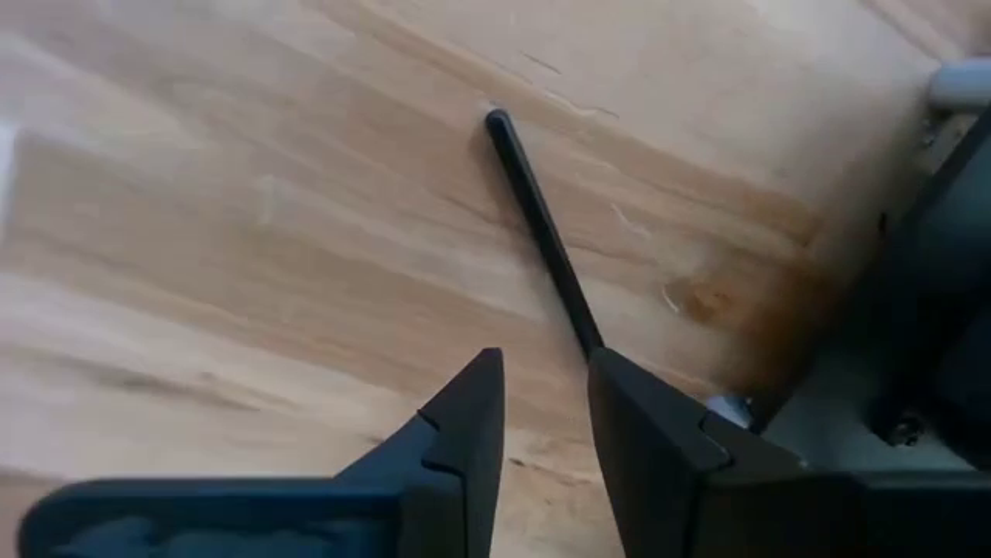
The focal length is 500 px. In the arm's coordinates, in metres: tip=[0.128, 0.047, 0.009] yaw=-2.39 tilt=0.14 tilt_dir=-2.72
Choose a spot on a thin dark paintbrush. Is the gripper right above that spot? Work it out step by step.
Thin dark paintbrush: pixel (541, 233)
Going straight down, the gripper lands at: (533, 310)
Offset right in the image: about 0.001 m
Offset up in the image: about 0.022 m
Image right, in the arm's axes = (cos(yaw), sin(yaw)) = (cos(-2.39), sin(-2.39)) = (-0.731, -0.683)
Image up, in the arm's axes = (-sin(yaw), cos(yaw)) = (0.683, -0.731)
Move = offset right * image right + offset up * image up = 0.001 * (-0.731, -0.683) + 0.022 * (0.683, -0.731) = (0.014, -0.017) m
New position = tip + move = (0.128, 0.047) + (0.014, -0.017) = (0.142, 0.030) m
Length of the move = sqrt(0.014^2 + (-0.017)^2) = 0.022 m
Lined up (within 0.02 m)? 0.022 >= 0.02, so no
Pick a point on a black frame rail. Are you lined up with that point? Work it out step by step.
Black frame rail: pixel (945, 233)
Going straight down, the gripper lands at: (533, 310)
Offset right in the image: about 0.095 m
Offset up in the image: about 0.025 m
Image right, in the arm's axes = (cos(yaw), sin(yaw)) = (cos(-2.39), sin(-2.39)) = (-0.731, -0.683)
Image up, in the arm's axes = (-sin(yaw), cos(yaw)) = (0.683, -0.731)
Move = offset right * image right + offset up * image up = 0.095 * (-0.731, -0.683) + 0.025 * (0.683, -0.731) = (-0.052, -0.083) m
New position = tip + move = (0.128, 0.047) + (-0.052, -0.083) = (0.076, -0.036) m
Length of the move = sqrt((-0.052)^2 + (-0.083)^2) = 0.098 m
Lined up (within 0.02 m)? 0.098 >= 0.02, so no
